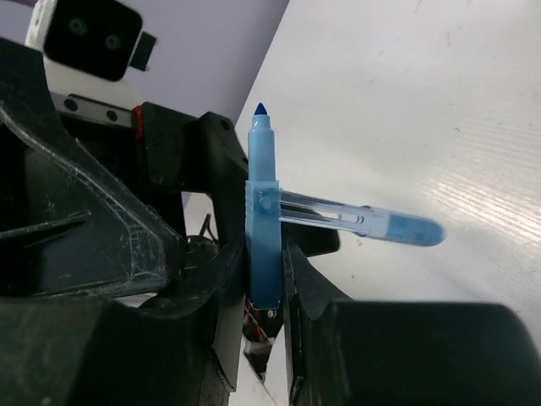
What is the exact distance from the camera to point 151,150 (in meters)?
0.177

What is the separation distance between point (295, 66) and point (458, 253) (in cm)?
41.0

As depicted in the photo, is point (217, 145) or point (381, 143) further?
point (381, 143)

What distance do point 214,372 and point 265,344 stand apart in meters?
0.434

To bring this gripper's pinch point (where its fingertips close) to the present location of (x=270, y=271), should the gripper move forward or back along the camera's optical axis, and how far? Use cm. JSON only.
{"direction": "back", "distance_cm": 3.0}

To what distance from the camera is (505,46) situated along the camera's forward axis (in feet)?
1.046

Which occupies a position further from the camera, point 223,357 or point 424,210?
point 424,210

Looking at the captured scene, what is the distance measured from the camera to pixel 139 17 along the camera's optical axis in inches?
7.14

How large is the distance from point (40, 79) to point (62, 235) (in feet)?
0.218

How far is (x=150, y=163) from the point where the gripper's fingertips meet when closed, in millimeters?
76

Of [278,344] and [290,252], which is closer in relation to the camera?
[290,252]

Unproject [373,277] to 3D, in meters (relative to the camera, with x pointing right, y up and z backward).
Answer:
(0.106, -0.086, -0.367)

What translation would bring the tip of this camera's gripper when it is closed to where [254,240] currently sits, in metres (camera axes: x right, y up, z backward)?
(-0.003, 0.005, 0.029)

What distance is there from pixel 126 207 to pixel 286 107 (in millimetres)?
507

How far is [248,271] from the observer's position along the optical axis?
0.394ft

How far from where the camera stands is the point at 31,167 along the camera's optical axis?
0.374 ft

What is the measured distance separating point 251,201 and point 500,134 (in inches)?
11.41

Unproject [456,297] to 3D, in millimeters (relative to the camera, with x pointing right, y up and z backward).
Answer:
(162, -88, -300)

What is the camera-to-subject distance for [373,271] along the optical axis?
1.211ft

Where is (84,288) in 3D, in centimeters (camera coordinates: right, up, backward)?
(-5.4, -2.4, -9.1)

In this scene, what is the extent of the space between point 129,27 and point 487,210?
31.3 centimetres

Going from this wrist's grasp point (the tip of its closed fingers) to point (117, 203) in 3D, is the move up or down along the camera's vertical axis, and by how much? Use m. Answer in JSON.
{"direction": "up", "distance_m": 0.018}

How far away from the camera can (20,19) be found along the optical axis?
48.2 centimetres

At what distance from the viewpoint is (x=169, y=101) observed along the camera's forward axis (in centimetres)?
63.3

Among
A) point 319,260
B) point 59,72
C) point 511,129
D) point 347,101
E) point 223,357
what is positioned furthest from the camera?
point 347,101

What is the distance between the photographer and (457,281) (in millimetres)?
302

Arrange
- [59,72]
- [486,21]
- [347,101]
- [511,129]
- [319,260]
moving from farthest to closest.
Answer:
[347,101] > [319,260] > [486,21] > [511,129] > [59,72]
